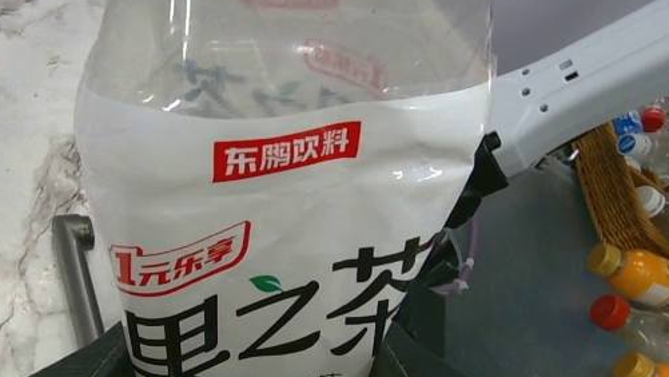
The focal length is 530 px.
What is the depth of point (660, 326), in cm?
60.7
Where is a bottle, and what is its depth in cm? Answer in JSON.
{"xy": [660, 284], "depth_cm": 62.5}
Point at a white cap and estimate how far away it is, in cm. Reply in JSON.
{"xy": [650, 199], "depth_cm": 68.9}
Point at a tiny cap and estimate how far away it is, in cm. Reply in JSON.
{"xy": [609, 310], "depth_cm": 58.9}
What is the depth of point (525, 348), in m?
0.533
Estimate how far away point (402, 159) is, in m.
0.084
